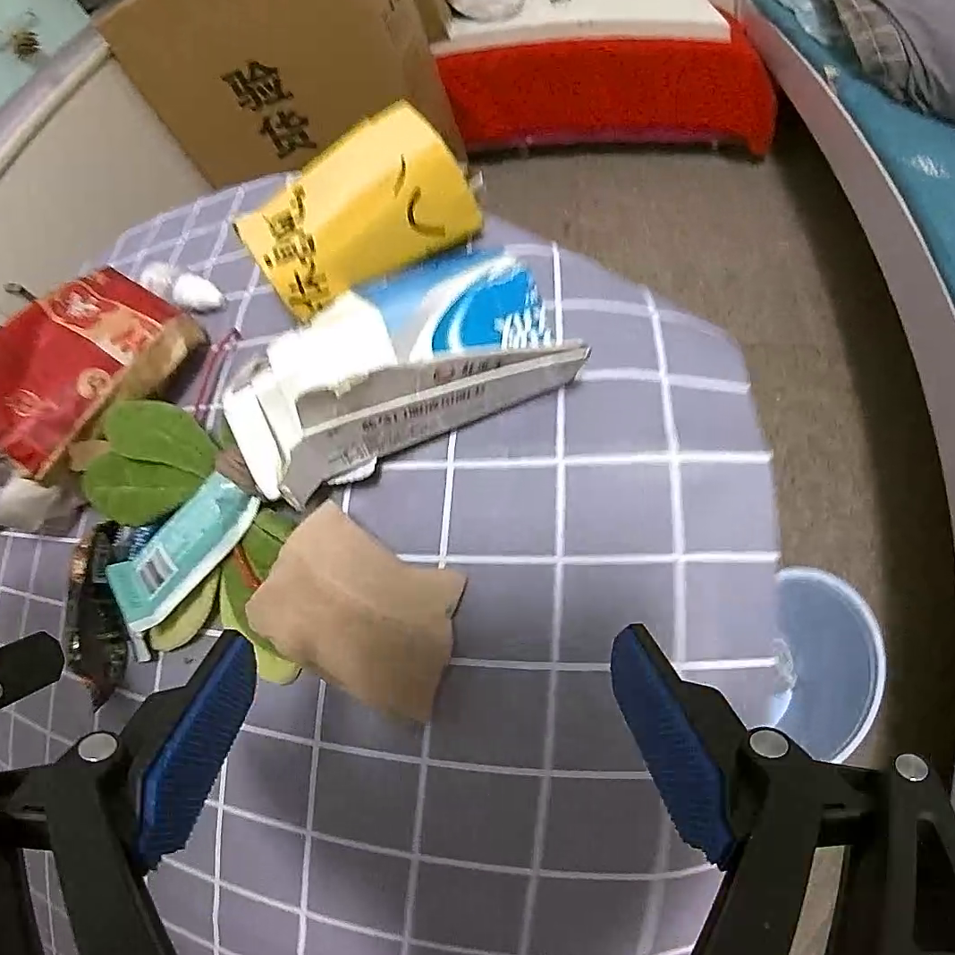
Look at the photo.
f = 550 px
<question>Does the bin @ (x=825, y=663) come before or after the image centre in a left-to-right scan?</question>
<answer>after</answer>
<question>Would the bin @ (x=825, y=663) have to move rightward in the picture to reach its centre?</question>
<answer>no</answer>
